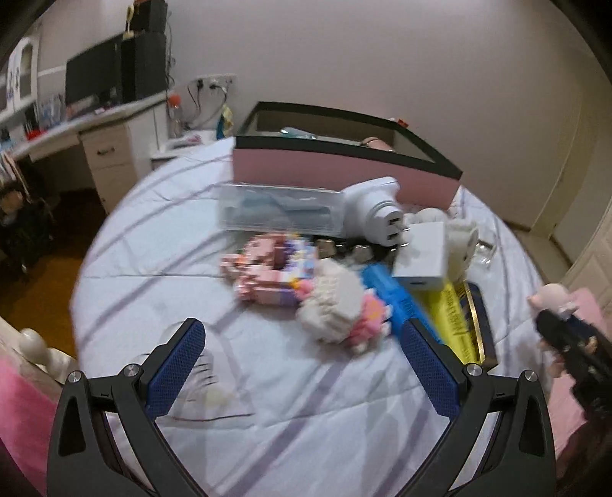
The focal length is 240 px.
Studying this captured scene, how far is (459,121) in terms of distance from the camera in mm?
1207

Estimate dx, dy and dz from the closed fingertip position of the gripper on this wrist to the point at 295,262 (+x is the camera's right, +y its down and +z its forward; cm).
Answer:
(-0.3, -2.8, 1.5)

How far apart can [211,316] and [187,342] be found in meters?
0.04

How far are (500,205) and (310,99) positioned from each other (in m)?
2.10

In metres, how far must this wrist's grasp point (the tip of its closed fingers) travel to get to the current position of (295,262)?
0.03

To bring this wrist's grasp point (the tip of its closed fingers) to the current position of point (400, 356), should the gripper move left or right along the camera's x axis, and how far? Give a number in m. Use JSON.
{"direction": "right", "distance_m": 0.062}

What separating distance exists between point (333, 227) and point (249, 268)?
6.8cm

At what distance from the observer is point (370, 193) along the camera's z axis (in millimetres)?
177

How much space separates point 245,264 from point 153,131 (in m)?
1.18

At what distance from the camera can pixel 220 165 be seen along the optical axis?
0.28 meters

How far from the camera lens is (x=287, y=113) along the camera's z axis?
383 mm

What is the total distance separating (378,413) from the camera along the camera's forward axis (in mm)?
98

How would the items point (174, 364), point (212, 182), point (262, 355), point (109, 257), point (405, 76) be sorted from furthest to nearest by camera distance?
point (405, 76)
point (212, 182)
point (109, 257)
point (262, 355)
point (174, 364)

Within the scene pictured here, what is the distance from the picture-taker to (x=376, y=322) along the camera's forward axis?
0.12m

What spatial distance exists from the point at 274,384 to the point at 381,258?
0.417 ft

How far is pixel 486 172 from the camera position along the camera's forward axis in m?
1.48

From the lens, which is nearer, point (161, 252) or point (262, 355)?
point (262, 355)

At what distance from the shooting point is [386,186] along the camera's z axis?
0.595 ft

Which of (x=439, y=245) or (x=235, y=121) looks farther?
(x=235, y=121)

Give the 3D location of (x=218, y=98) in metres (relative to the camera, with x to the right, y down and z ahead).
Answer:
(-0.457, -0.864, 1.071)

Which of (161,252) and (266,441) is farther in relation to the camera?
(161,252)

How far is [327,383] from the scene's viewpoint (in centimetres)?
11.0

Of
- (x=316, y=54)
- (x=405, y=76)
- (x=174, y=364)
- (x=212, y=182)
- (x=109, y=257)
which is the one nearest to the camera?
(x=174, y=364)

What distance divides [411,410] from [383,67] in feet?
5.01

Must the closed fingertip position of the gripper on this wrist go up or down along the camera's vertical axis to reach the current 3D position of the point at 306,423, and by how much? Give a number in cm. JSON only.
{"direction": "down", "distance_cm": 4.9}

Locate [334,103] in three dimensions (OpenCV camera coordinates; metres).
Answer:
(0.199, -0.864, 1.169)

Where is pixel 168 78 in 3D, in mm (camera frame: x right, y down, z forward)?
(-753, -991, 922)
